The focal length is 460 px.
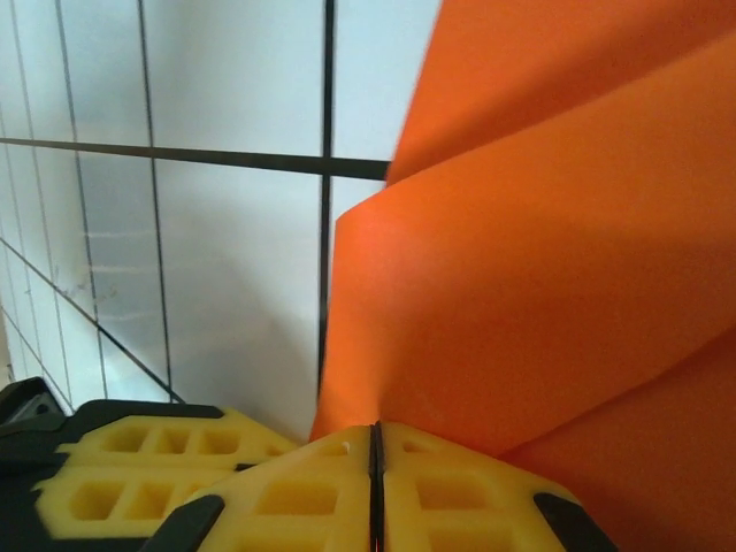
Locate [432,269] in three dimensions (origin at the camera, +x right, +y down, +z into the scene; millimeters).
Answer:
(11, -2, 74)

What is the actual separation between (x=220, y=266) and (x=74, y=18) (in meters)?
0.155

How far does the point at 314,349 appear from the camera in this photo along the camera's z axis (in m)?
0.118

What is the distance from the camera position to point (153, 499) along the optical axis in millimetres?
103

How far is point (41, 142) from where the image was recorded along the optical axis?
0.929 feet

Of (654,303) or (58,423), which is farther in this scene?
(58,423)

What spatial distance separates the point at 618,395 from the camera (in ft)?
0.199

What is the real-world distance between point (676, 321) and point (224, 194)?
0.391 ft

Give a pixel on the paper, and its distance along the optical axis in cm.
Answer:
(552,288), 6.2 cm

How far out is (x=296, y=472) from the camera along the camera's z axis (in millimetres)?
71

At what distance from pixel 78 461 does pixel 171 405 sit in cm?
2.8

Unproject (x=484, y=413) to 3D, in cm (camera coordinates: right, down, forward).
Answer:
(1.9, 2.2, 7.5)

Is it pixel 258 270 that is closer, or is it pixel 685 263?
pixel 685 263

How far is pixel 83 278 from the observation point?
26.6 centimetres

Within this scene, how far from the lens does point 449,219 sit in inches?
2.78

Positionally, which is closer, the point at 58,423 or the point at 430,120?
the point at 430,120

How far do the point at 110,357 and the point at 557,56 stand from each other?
26.5cm

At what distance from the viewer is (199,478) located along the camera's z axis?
10.6 centimetres
